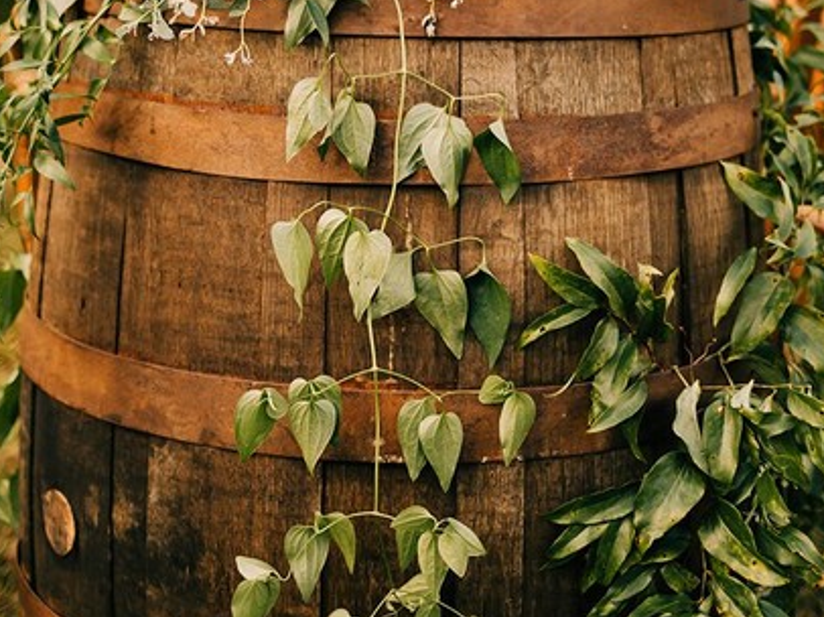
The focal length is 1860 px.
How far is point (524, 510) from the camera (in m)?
1.361
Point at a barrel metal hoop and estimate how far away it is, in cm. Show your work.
Location: (528, 134)
Edges: (65, 141), (753, 141)
Apparent size = 753 - 65 = 688 px
Physical size ~ 50.5 cm
Depth = focal length * physical size / apparent size = 1860 * 50.5 / 688 = 136.5 cm
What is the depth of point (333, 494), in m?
1.342
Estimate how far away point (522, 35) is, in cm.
133.7
